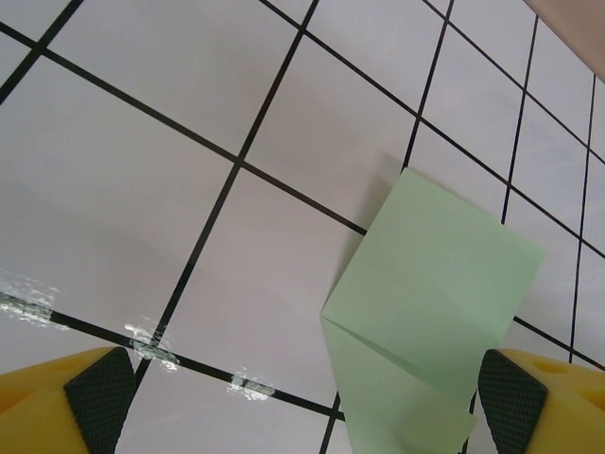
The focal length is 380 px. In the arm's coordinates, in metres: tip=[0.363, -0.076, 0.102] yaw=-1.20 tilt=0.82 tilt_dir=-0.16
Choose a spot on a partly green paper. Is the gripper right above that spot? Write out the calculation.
Partly green paper: at (427, 295)
Spot straight below the gripper: (209, 341)
Error right in the picture ≈ 0.134 m
Error up in the picture ≈ 0.023 m
Picture right, in the arm's axes = (cos(yaw), sin(yaw)) = (cos(-1.20), sin(-1.20)) = (0.362, -0.932)
Picture up, in the arm's axes = (-sin(yaw), cos(yaw)) = (0.932, 0.362)
Move = error right × picture right + error up × picture up = 0.134 × (0.362, -0.932) + 0.023 × (0.932, 0.362) = (0.070, -0.117) m
New position = tip + move = (0.363, -0.076) + (0.070, -0.117) = (0.433, -0.193) m
Distance to move = √(0.070² + (-0.117)²) = 0.136 m
Lined up (within 0.02 m)? 0.136 ≥ 0.02, so no
